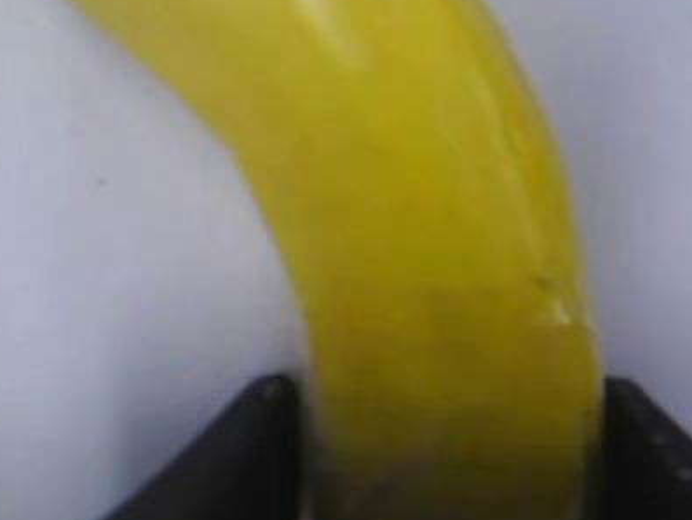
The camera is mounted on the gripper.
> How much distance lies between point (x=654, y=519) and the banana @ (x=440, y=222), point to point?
about 39 millimetres
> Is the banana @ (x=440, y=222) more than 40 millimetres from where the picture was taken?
yes
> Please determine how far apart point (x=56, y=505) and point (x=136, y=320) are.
about 31 millimetres
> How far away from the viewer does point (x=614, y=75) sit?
about 110 millimetres
